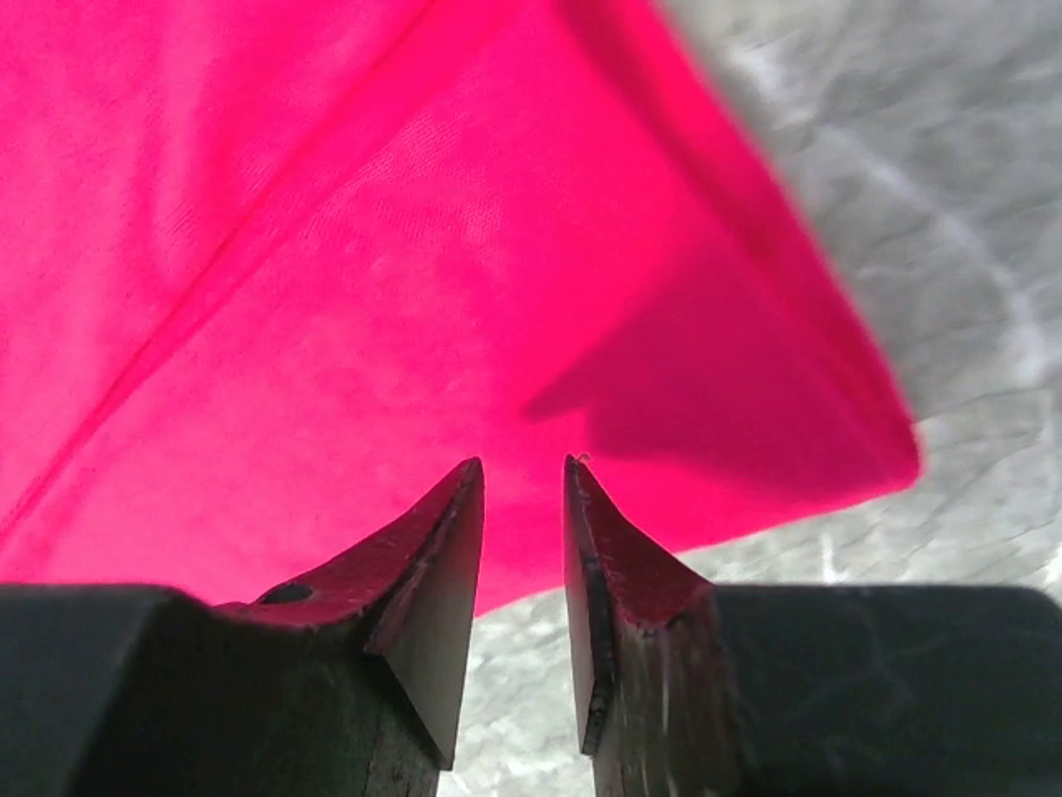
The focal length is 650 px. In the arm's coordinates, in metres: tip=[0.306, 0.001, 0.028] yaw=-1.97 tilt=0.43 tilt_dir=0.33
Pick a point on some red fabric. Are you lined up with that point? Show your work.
Red fabric: at (334, 249)
Spot straight below the gripper: (544, 432)
Gap right in the image ≈ -0.051 m
Gap up in the image ≈ 0.043 m
Image right, in the arm's axes = (cos(yaw), sin(yaw)) = (cos(-1.97), sin(-1.97)) = (-0.389, -0.921)
Image up, in the arm's axes = (-sin(yaw), cos(yaw)) = (0.921, -0.389)
Move = gap right * image right + gap up * image up = -0.051 * (-0.389, -0.921) + 0.043 * (0.921, -0.389) = (0.059, 0.030) m
Target = tip + move = (0.306, 0.001) + (0.059, 0.030) = (0.365, 0.031) m
Distance to move = sqrt(0.059^2 + 0.030^2) = 0.066 m
Lined up (within 0.02 m)? 0.066 >= 0.02, so no
